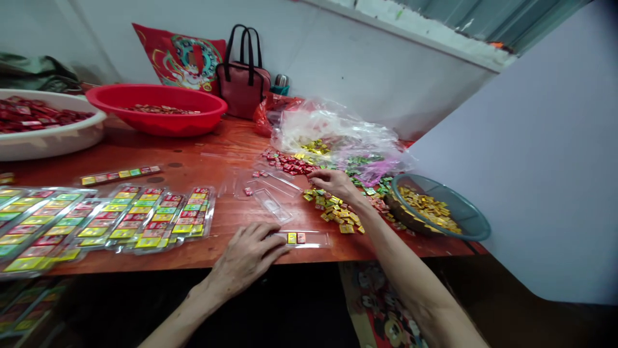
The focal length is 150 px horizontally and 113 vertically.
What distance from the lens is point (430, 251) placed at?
1.246ft

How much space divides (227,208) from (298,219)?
16.2cm

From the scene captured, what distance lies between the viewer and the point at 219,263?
9.45 inches

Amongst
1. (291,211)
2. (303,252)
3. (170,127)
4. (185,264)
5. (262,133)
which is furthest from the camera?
(262,133)

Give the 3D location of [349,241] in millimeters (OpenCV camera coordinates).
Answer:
(107, 204, 342)

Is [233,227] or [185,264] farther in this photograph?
[233,227]

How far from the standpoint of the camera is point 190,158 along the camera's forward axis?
43.7cm

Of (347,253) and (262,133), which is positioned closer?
(347,253)

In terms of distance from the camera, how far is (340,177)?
336mm

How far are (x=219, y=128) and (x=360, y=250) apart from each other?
711 mm

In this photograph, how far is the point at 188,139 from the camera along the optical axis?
20.18 inches

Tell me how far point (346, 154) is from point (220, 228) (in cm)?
48.2

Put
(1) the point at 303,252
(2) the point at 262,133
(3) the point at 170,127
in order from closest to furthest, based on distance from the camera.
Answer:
(1) the point at 303,252
(3) the point at 170,127
(2) the point at 262,133

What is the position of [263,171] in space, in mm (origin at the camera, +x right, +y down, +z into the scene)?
(-114, -10, 448)

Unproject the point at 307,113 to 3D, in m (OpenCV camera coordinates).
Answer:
(0.019, -0.302, 0.577)

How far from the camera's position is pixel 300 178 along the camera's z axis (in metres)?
0.47

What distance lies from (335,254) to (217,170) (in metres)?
0.40

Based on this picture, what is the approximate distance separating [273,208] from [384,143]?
1.771 ft

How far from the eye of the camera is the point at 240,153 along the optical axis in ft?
1.65

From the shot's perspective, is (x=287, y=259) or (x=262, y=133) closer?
(x=287, y=259)

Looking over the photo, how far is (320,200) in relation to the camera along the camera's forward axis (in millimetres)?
413

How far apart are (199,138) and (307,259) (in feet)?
1.91

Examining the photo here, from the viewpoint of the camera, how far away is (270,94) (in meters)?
0.63
